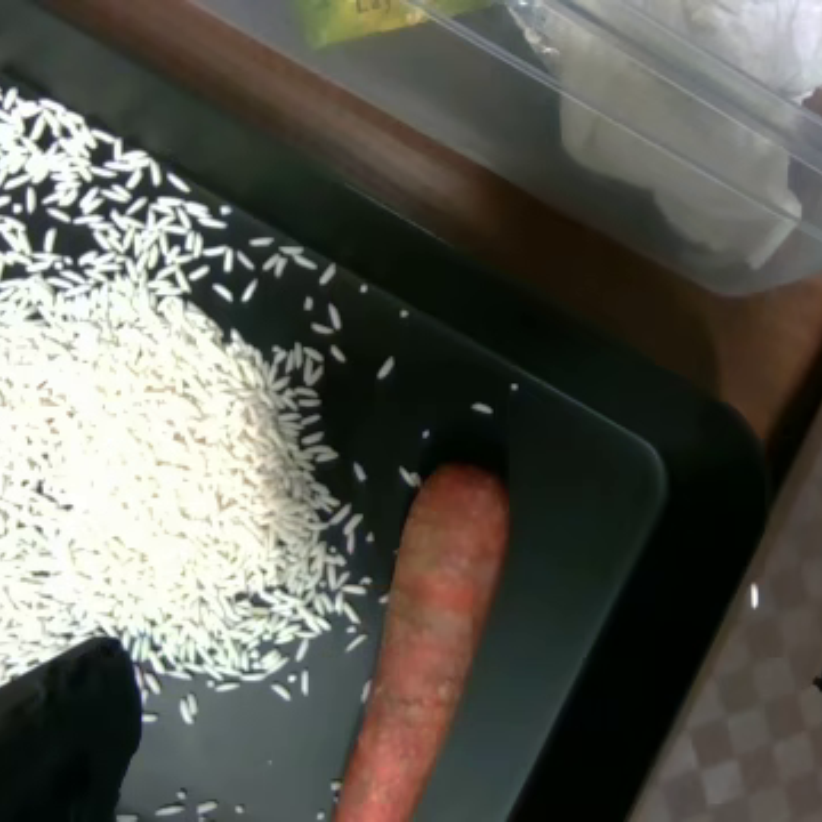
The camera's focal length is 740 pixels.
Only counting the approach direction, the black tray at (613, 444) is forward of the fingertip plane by 12.5cm.
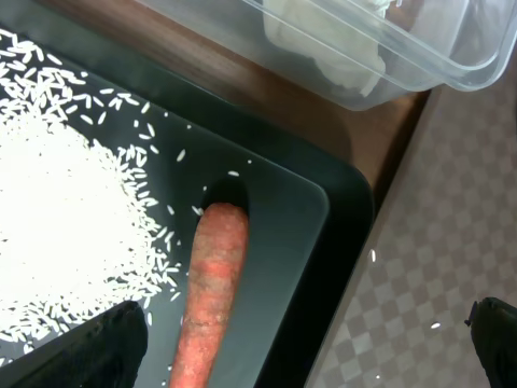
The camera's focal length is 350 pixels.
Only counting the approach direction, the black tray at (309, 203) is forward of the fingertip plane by 11.9cm.
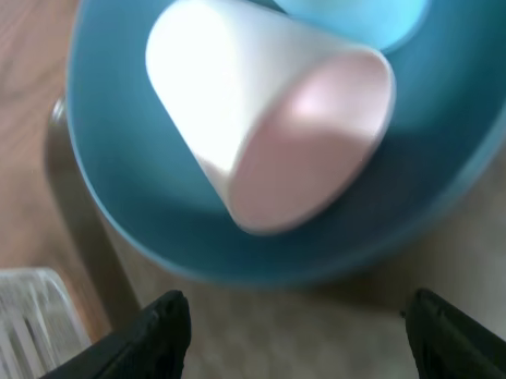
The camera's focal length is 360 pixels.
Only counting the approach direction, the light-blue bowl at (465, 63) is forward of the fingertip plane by 7.1cm.
